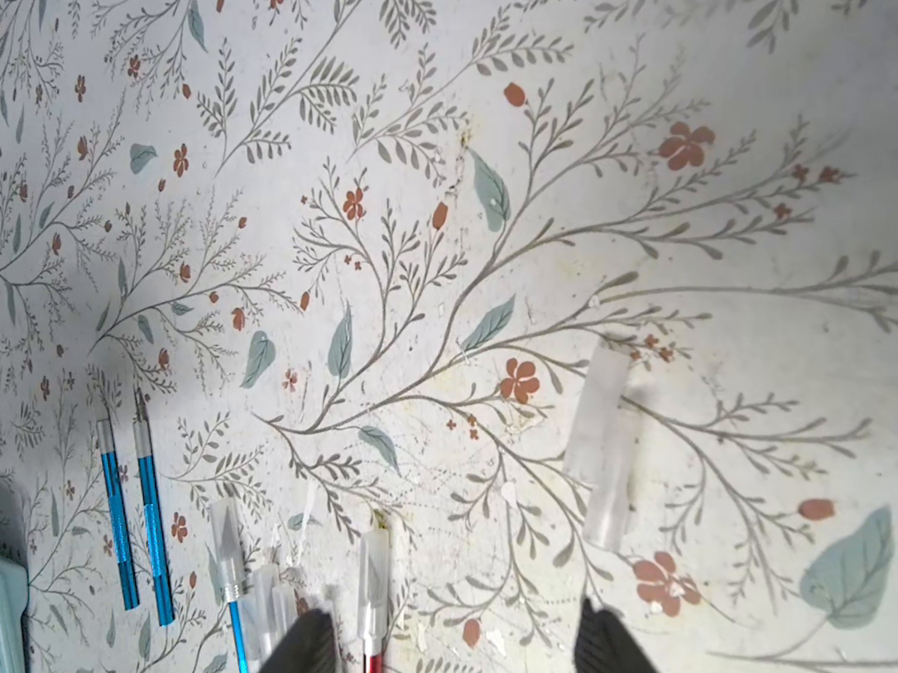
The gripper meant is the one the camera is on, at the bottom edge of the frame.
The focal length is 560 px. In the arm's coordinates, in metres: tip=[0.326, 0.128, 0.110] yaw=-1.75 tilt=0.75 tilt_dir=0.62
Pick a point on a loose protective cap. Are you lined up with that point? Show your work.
Loose protective cap: at (599, 439)
Going straight down, the gripper lands at: (639, 504)
Gap right in the image ≈ -0.012 m
Gap up in the image ≈ 0.019 m
Image right, in the arm's axes = (cos(yaw), sin(yaw)) = (cos(-1.75), sin(-1.75)) = (-0.178, -0.984)
Image up, in the arm's axes = (-sin(yaw), cos(yaw)) = (0.984, -0.178)
Move = gap right * image right + gap up * image up = -0.012 * (-0.178, -0.984) + 0.019 * (0.984, -0.178) = (0.021, 0.008) m
Goal = tip + move = (0.326, 0.128) + (0.021, 0.008) = (0.347, 0.136) m
Length of the move = sqrt(0.021^2 + 0.008^2) = 0.022 m
Lined up (within 0.02 m)? 0.022 >= 0.02, so no
